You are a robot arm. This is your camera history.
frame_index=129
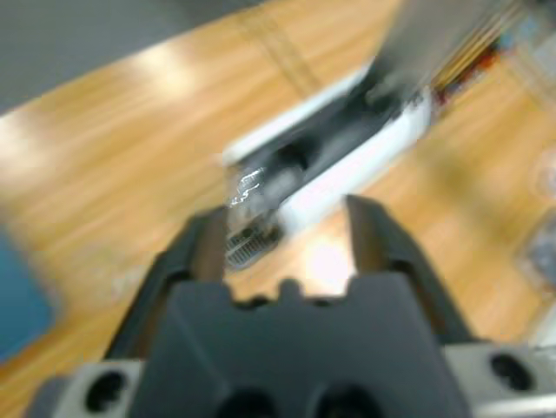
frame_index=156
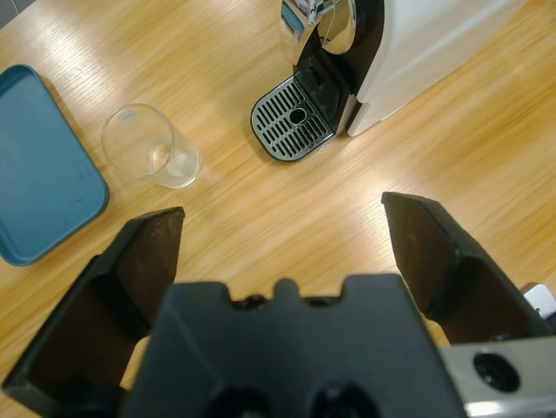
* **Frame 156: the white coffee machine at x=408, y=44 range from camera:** 0.158 m
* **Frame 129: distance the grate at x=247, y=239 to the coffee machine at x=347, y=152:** 0.202 m
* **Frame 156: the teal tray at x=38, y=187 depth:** 0.331 m
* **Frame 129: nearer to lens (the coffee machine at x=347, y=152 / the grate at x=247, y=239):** the coffee machine
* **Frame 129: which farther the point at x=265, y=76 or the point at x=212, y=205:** the point at x=265, y=76
